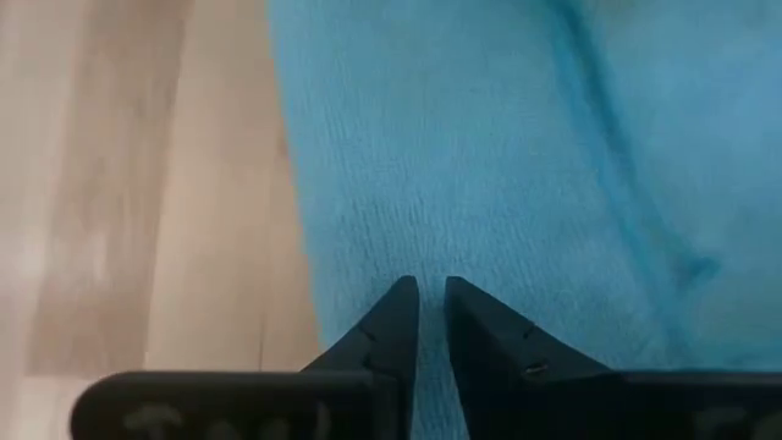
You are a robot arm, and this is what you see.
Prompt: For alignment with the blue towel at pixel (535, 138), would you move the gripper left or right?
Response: right

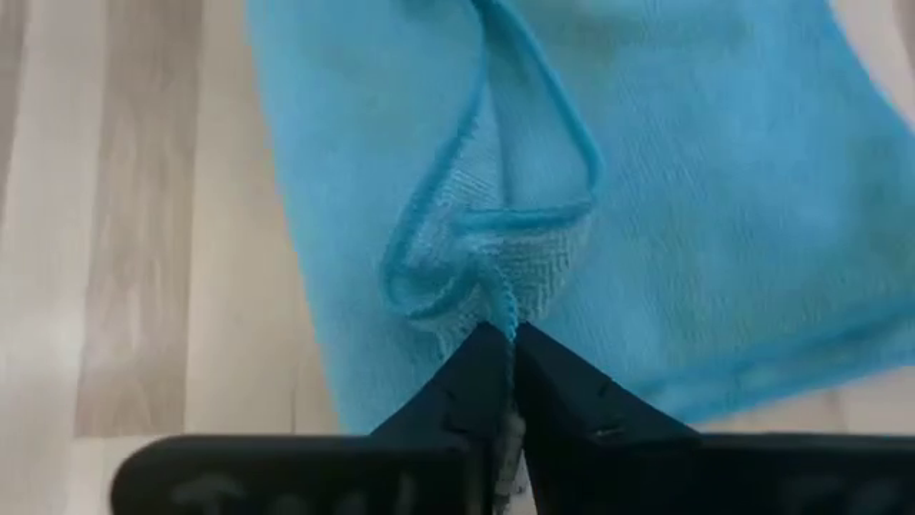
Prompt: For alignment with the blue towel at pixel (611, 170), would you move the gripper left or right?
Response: right

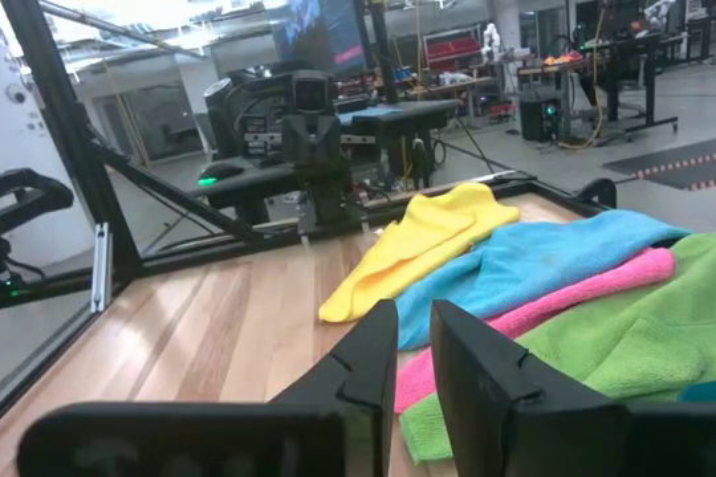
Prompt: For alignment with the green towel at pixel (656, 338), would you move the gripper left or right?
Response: right

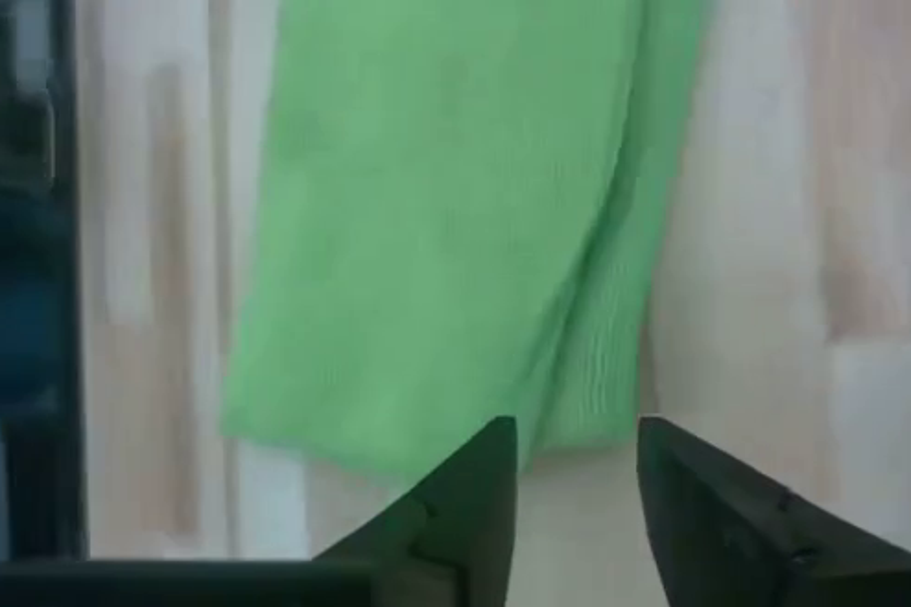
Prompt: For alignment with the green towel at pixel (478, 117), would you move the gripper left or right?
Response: left

